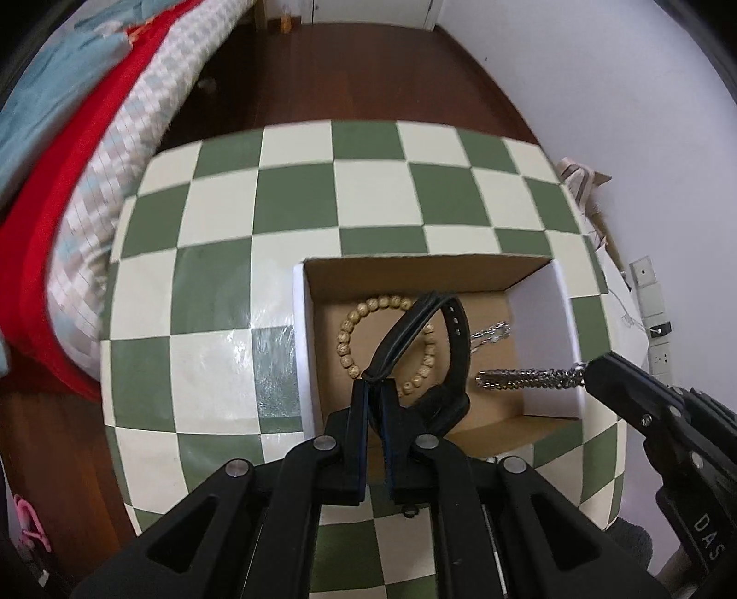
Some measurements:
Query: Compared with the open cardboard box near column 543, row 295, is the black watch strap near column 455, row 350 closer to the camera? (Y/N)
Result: Y
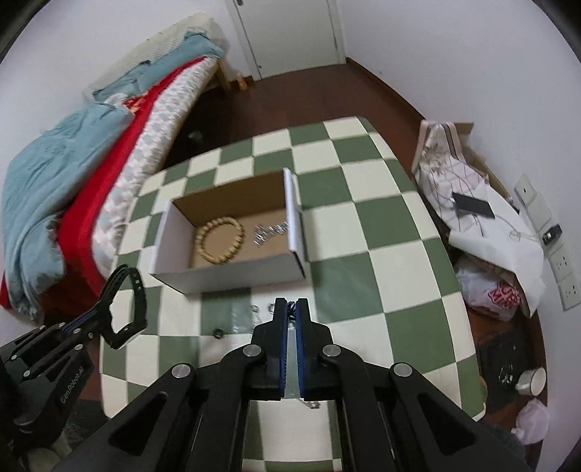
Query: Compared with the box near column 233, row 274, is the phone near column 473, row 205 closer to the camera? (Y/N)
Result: N
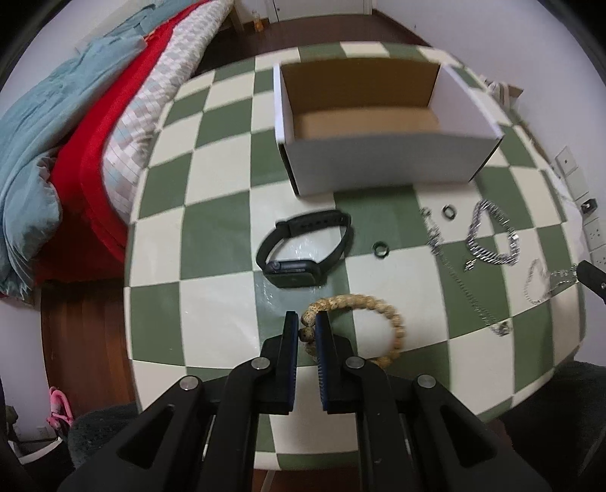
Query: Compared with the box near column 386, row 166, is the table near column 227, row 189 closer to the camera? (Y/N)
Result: N
